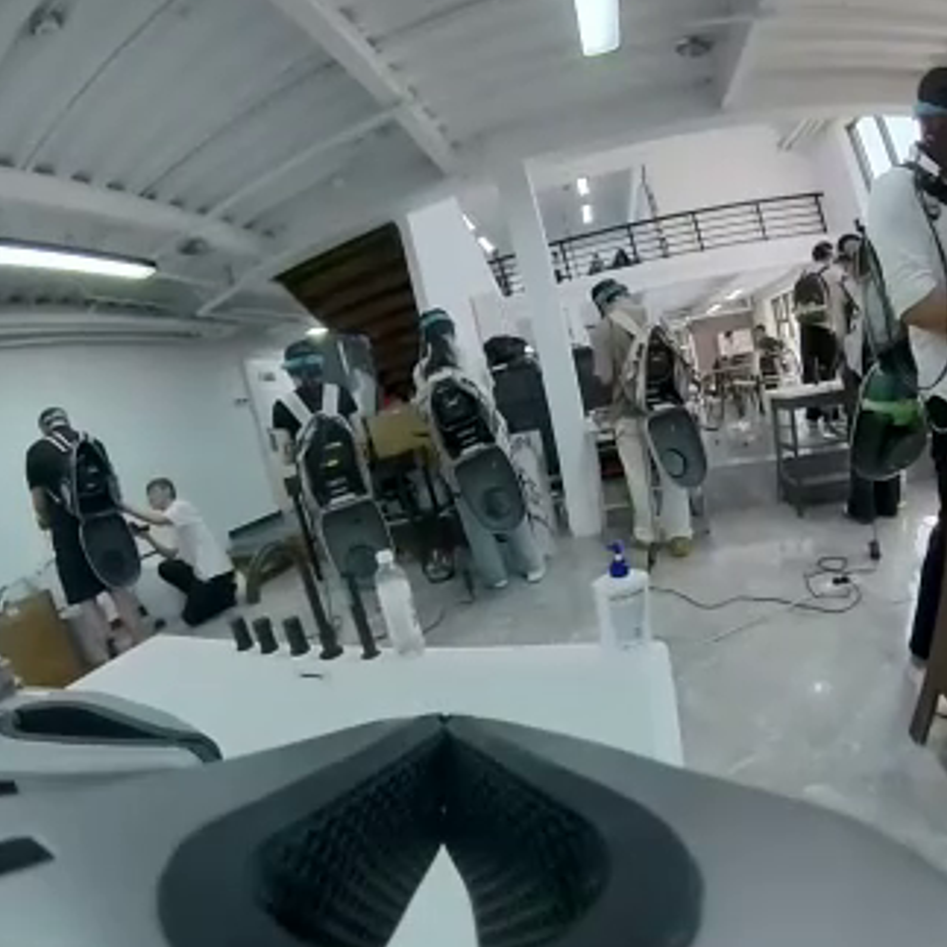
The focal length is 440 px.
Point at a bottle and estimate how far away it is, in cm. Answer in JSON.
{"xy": [620, 590], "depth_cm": 66.8}
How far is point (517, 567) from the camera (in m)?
2.55
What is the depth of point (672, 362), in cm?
210.3
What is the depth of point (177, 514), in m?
3.04
